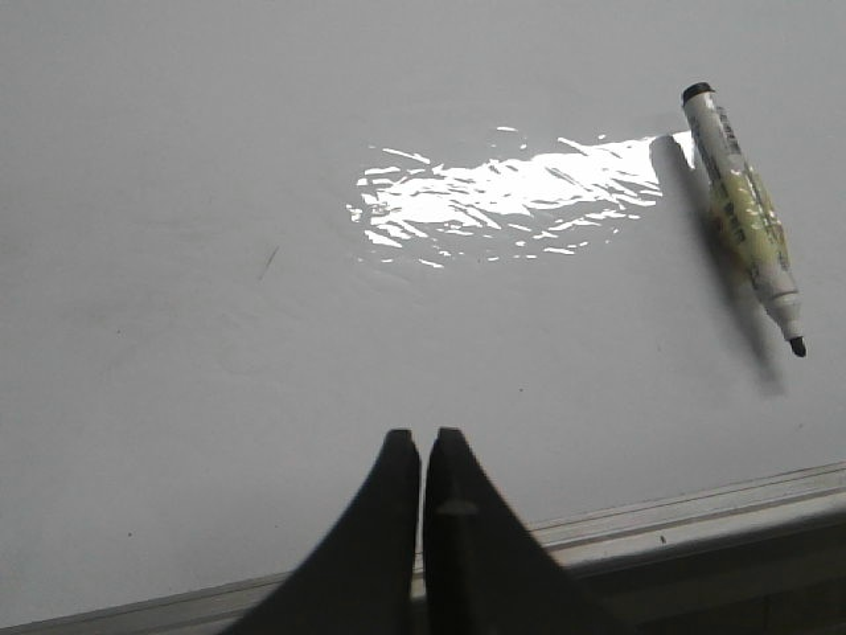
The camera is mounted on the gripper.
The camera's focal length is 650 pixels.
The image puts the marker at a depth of 0.27m.
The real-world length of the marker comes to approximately 0.13m.
